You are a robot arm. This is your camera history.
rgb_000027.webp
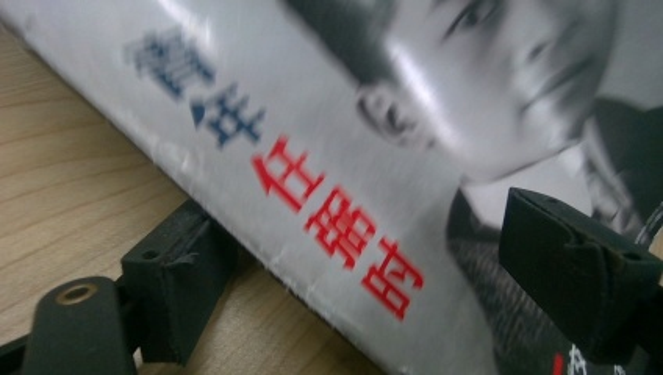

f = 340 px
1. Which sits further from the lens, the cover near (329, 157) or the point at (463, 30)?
the point at (463, 30)
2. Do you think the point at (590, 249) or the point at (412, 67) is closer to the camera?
the point at (590, 249)
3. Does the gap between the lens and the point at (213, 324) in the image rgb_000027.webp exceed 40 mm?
yes
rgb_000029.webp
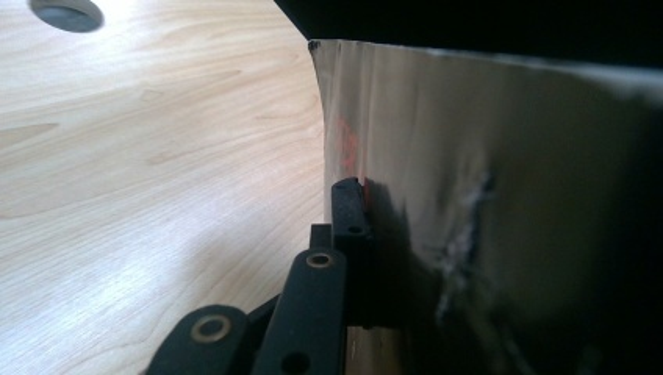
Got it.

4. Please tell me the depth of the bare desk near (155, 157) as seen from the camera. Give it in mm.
266 mm
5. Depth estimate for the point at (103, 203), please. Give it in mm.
231 mm
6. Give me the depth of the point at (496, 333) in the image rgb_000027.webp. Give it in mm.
91 mm
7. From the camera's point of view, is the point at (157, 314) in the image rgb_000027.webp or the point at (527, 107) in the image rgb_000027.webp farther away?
the point at (527, 107) in the image rgb_000027.webp
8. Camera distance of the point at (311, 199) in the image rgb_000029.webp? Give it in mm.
334 mm
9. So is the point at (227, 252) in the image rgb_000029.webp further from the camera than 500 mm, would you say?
no
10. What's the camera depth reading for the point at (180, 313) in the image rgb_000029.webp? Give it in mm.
225 mm
